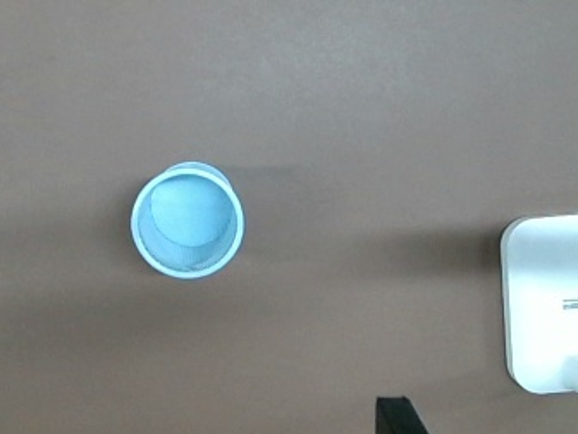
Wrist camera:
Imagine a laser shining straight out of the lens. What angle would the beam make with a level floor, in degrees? 80°
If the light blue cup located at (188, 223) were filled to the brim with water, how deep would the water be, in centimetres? 8.9 cm
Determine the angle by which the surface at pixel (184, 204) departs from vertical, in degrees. 88°
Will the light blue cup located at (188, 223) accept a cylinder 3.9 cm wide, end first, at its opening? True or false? True
